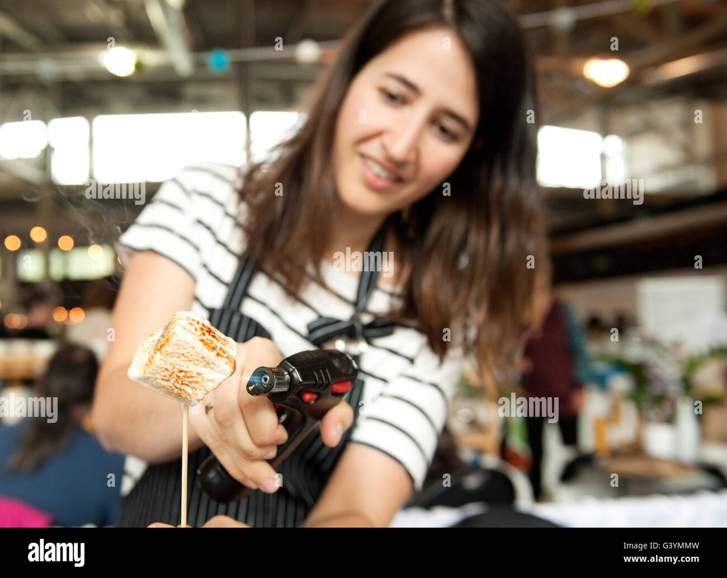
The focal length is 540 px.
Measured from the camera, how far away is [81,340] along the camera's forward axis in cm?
108

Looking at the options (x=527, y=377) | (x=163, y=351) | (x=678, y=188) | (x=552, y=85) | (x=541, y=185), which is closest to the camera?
(x=163, y=351)

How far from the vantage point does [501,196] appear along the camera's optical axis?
30.4 inches

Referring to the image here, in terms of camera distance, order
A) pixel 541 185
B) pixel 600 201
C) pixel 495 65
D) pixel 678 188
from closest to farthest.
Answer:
pixel 495 65 < pixel 541 185 < pixel 678 188 < pixel 600 201

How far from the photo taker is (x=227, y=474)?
0.44 metres

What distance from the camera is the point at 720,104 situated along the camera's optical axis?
4586 millimetres

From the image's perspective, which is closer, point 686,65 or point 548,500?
point 548,500

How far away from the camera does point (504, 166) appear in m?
0.76

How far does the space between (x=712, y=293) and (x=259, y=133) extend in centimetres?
468

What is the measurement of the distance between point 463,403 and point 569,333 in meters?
0.84

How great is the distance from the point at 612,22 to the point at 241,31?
2.49m

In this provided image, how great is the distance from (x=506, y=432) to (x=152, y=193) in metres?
3.54

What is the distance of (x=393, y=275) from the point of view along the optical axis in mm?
684

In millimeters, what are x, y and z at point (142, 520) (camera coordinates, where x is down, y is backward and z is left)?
(217, -510, 208)

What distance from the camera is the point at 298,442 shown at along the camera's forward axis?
483 millimetres

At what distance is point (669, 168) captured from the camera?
14.4 ft

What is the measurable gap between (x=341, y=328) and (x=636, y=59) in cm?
400

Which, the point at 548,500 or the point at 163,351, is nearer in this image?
the point at 163,351

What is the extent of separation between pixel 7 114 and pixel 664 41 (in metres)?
4.11

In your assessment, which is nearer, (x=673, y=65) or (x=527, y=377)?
(x=527, y=377)

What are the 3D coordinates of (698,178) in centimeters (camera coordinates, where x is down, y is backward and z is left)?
(-114, -560, -346)

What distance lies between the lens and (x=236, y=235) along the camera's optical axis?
602mm

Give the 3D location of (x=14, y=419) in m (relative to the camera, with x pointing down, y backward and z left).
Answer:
(0.30, -1.23, 0.79)
